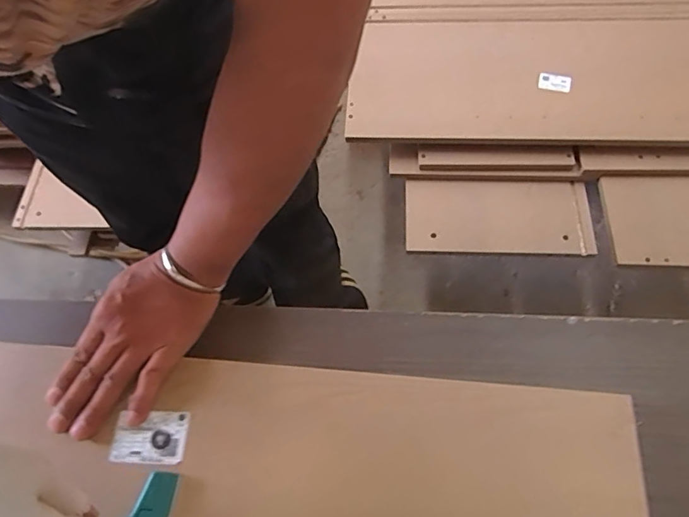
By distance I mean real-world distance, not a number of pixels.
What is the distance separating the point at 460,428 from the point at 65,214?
97.6 cm

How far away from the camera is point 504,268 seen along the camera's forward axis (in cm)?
115.3

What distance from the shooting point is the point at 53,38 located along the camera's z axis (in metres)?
0.31

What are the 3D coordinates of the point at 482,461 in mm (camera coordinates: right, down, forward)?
(103, 152, 359)

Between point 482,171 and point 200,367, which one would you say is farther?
point 482,171

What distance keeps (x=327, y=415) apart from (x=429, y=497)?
0.317 feet

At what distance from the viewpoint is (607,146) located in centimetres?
90.5

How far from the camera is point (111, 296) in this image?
409mm

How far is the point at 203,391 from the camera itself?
0.40 m

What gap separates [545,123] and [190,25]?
72.0cm

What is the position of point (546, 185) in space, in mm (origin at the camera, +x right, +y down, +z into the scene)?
(395, -142, 938)

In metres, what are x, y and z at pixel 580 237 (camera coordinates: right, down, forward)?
(0.431, -0.039, 0.879)

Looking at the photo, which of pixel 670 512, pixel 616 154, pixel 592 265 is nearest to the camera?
pixel 670 512

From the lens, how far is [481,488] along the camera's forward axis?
35.2cm

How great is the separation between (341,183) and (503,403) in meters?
0.96

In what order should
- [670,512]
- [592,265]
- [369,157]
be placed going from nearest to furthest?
[670,512], [592,265], [369,157]

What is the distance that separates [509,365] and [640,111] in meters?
0.77

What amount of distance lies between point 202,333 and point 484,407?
0.812 feet

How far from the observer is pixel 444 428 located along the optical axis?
14.57 inches

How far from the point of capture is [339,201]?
49.30 inches

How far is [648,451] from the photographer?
0.38 metres

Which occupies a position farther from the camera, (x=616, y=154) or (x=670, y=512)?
(x=616, y=154)
